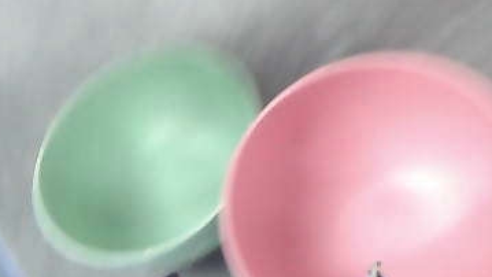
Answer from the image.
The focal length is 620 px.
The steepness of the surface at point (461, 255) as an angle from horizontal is 46°.
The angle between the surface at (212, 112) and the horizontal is 50°.
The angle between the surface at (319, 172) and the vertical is 31°.
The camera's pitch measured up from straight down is 37°.
